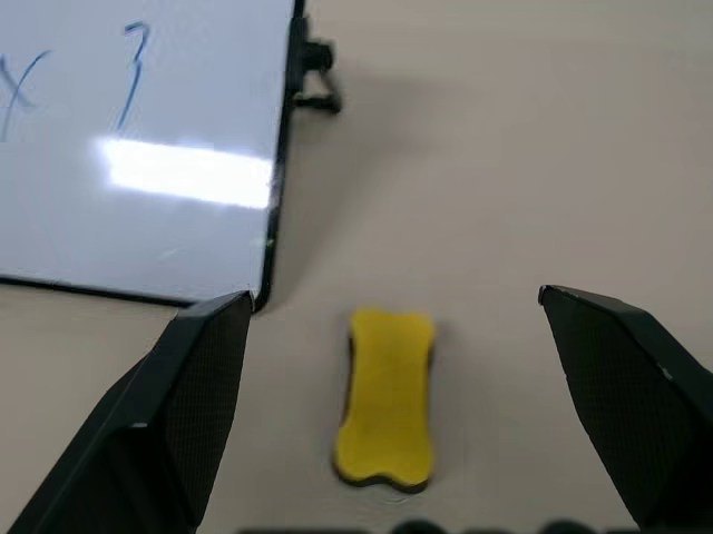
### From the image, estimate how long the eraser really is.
The overall length of the eraser works out to 6.8 cm.

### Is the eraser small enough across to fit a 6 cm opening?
Yes.

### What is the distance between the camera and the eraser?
The range from the camera to the eraser is 17.2 cm.

